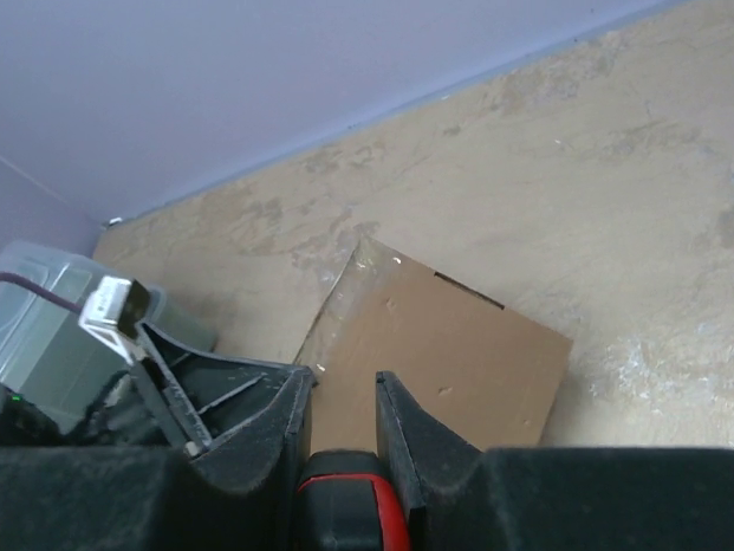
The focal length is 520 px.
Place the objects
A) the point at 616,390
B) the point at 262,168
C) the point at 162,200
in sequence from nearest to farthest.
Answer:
the point at 616,390 < the point at 262,168 < the point at 162,200

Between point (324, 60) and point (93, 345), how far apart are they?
0.457 metres

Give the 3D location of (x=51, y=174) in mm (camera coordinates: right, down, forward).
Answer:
(-561, -179, 891)

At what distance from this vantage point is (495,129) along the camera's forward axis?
0.609 metres

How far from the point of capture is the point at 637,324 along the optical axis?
425mm

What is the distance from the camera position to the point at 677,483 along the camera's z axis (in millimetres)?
34

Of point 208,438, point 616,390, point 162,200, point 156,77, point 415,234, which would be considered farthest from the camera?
point 162,200

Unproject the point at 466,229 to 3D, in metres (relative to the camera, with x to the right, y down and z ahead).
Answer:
(0.106, -0.049, 0.556)

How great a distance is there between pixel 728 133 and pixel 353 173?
41.1cm

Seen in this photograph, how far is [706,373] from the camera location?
0.386m

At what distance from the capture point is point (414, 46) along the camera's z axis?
2.187 ft

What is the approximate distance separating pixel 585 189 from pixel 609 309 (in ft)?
0.436

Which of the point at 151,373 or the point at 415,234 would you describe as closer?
the point at 151,373

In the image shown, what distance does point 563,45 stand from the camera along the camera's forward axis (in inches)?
24.65

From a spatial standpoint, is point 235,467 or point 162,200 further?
point 162,200

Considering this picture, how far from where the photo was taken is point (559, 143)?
554mm

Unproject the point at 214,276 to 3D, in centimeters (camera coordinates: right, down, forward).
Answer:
(-21.8, 0.1, 72.8)

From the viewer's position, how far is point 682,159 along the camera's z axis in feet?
1.571

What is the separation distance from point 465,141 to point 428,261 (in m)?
0.168

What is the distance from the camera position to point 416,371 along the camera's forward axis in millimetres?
329

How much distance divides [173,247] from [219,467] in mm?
801

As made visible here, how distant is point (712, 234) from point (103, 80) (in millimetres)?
766
